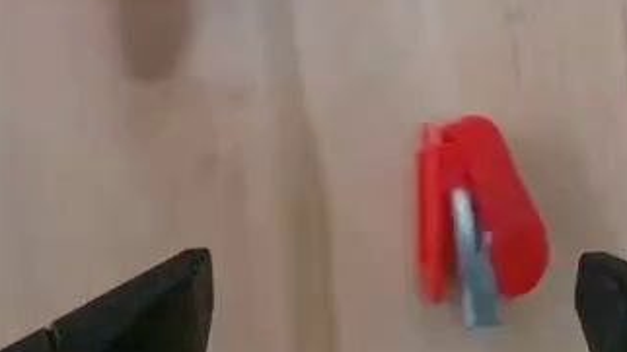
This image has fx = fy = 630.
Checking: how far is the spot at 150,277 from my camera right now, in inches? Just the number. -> 3.7
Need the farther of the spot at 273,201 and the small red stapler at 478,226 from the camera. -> spot at 273,201
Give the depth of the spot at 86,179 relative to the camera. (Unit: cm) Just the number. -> 14.4
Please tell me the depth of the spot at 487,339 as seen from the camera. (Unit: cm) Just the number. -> 15.0
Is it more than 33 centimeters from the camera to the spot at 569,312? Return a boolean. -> False
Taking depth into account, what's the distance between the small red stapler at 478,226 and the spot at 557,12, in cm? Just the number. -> 6.5
